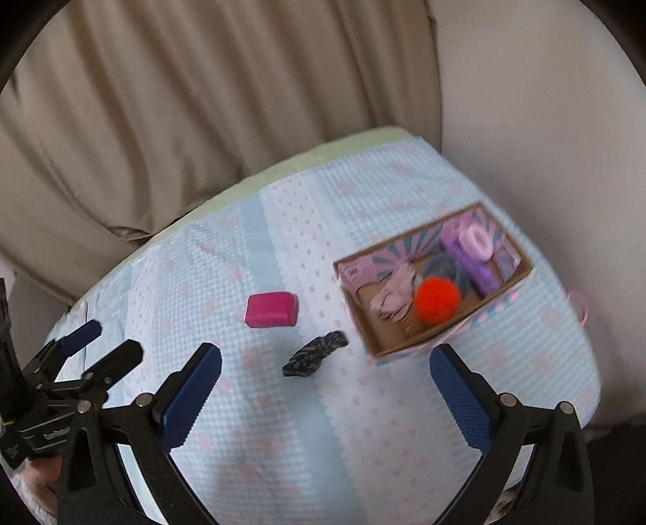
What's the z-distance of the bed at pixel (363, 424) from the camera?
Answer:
Roughly 33.9 cm
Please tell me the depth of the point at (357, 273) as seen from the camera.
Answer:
Roughly 42.5 cm
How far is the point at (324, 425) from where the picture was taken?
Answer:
Roughly 35.3 cm
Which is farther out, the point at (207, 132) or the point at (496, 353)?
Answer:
The point at (207, 132)
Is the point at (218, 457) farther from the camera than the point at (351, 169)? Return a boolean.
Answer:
False
